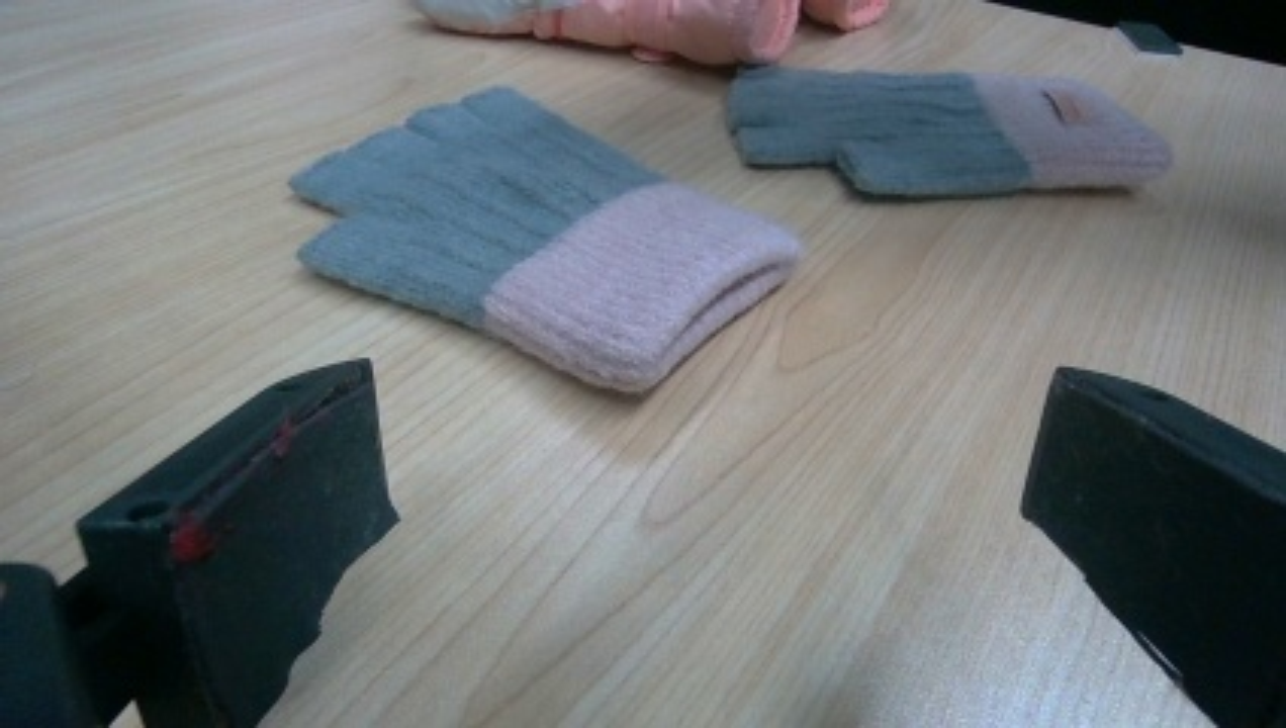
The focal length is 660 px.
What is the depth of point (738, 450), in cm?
15.4
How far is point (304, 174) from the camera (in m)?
0.219
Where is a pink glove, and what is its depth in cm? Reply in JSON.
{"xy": [717, 31], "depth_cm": 28.7}
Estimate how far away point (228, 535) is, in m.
0.062
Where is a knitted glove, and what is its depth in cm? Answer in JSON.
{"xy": [511, 229], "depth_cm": 19.8}
